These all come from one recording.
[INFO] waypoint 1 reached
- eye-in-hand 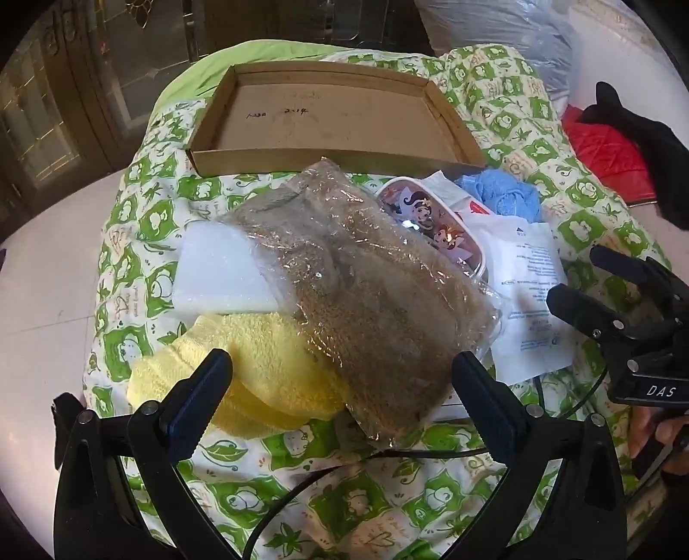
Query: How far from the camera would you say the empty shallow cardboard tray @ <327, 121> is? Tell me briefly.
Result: Approximately 0.268 m.
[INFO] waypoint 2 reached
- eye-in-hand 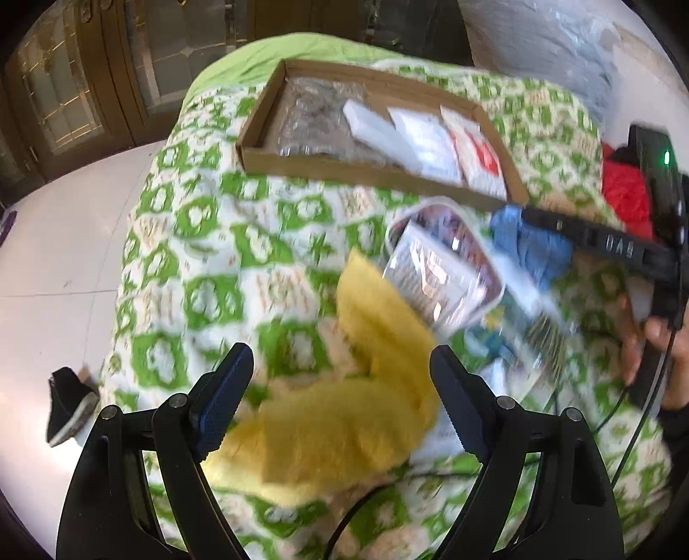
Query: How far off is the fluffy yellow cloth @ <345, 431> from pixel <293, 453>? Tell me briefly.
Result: Just about 0.026 m.
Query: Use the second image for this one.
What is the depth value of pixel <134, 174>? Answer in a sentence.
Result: The camera is 0.808 m from pixel <134, 174>.
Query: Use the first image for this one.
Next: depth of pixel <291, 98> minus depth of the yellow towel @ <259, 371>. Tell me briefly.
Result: Roughly 0.170 m farther from the camera.
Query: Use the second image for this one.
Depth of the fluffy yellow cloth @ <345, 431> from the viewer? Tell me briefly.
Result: 0.107 m or so.
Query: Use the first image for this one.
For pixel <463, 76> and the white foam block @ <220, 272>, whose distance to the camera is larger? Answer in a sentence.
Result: That's pixel <463, 76>.
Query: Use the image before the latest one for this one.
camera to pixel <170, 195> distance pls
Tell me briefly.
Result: About 0.193 m.
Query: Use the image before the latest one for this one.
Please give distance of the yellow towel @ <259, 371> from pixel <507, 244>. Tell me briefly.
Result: Just about 0.188 m.
